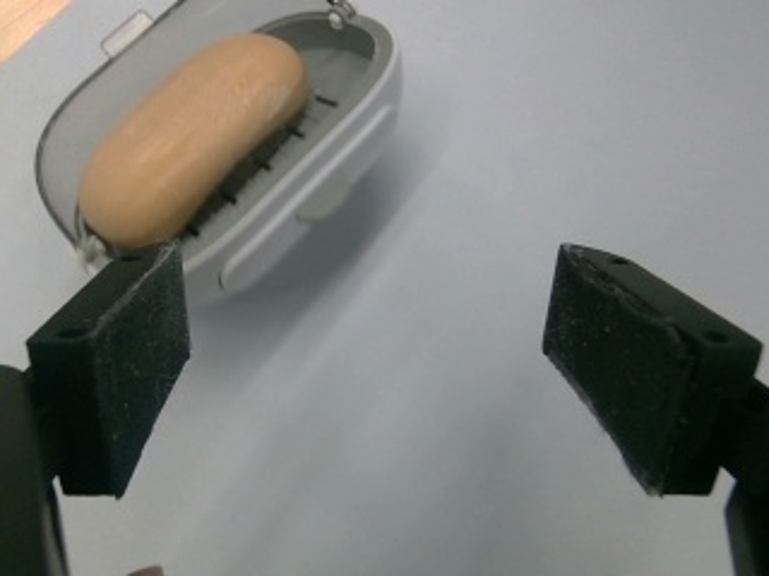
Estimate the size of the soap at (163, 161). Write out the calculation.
Actual size ≈ 8.7 cm
Endpoints: (95, 232), (282, 42)
Apparent size = sqrt((282 - 95)^2 + (232 - 42)^2) = 267 px
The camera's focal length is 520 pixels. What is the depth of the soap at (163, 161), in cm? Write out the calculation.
Distance = focal length * actual size / apparent size = 520 * 8.7 / 267 = 16.9 cm
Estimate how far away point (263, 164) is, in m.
0.17
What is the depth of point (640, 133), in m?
0.22
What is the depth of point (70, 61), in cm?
24.5
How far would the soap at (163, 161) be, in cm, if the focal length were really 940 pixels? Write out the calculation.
Distance = focal length * actual size / apparent size = 940 * 8.7 / 267 = 30.6 cm
